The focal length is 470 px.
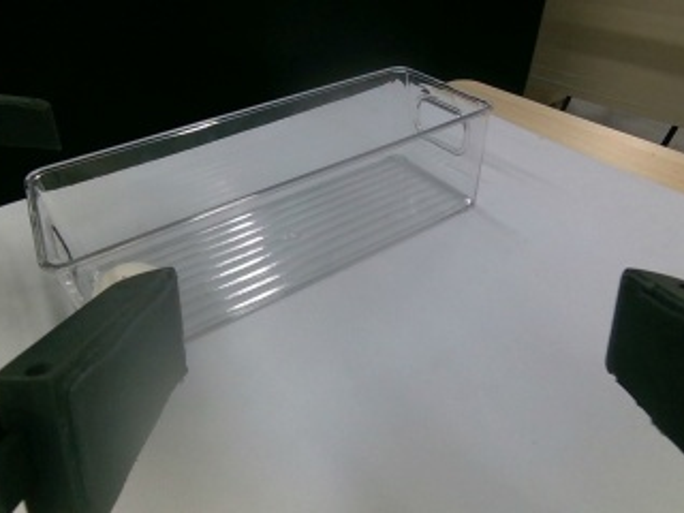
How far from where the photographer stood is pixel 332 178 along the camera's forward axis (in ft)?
0.794

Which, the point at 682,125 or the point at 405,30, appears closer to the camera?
the point at 405,30

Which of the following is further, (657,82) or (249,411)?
(657,82)

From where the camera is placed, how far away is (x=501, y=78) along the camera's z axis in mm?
1202

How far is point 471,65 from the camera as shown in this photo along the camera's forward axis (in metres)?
1.118

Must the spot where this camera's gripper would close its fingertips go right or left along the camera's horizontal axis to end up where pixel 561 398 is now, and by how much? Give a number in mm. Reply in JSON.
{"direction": "right", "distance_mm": 88}

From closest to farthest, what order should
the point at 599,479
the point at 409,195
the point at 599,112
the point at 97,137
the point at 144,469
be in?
the point at 599,479
the point at 144,469
the point at 409,195
the point at 97,137
the point at 599,112

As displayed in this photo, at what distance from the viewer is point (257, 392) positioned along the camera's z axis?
0.225 m

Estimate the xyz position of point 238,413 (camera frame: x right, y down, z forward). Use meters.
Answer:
(-0.048, 0.073, 0.217)

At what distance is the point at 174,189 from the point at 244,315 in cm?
10.1

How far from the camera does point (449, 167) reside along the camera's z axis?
0.300 meters

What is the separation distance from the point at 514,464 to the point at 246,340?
5.59 inches

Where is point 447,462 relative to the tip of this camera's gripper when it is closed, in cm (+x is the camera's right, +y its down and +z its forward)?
(3.3, 7.9, 7.9)

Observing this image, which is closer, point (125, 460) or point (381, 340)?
point (125, 460)

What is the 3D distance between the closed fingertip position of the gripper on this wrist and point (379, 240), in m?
0.193

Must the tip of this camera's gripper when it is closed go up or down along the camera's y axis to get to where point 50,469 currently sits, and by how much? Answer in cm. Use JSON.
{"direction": "down", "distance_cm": 1.8}

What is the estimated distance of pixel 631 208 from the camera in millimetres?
310

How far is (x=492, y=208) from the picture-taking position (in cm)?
32.4

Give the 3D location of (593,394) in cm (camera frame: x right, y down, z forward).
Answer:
(11.5, 6.3, 20.8)

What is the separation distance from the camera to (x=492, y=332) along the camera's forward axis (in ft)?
0.788

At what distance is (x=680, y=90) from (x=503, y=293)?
137.7 centimetres

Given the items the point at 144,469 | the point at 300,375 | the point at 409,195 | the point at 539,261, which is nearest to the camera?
the point at 144,469

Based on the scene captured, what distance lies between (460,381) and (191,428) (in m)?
0.127

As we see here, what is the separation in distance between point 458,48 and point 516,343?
99.9 centimetres

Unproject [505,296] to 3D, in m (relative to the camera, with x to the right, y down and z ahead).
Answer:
(0.092, 0.022, 0.260)

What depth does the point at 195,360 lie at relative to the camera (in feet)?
0.798

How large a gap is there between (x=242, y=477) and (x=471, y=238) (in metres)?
0.195
